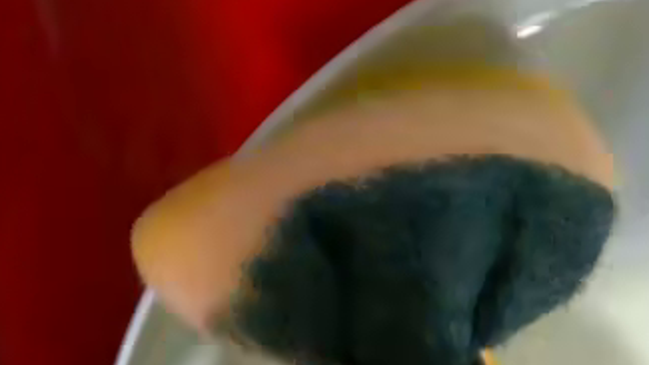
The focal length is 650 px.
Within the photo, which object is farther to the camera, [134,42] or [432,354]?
[134,42]

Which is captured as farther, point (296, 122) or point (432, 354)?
point (296, 122)

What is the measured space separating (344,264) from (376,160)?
0.02 meters

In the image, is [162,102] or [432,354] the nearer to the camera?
[432,354]

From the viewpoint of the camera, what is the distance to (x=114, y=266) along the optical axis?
0.375 ft

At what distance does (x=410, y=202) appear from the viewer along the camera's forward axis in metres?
0.09

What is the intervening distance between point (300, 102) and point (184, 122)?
0.060 feet

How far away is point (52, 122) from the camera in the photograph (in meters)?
0.11

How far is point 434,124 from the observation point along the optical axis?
0.313ft

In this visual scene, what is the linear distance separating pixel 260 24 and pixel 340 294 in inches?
1.65

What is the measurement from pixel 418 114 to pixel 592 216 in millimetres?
35

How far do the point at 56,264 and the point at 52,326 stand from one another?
0.45 inches

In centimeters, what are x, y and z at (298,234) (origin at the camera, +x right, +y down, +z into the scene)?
(-0.3, 0.7, 9.2)

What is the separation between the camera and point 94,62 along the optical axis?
0.338ft

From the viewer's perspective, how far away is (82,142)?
0.354 feet

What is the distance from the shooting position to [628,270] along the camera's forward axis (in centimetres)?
10.9

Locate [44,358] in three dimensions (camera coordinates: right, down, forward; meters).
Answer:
(-0.047, 0.030, 0.121)

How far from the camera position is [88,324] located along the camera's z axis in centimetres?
11.8

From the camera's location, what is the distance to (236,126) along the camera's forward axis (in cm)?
10.5

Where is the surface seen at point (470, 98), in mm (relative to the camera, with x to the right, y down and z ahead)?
(22, -13, 96)
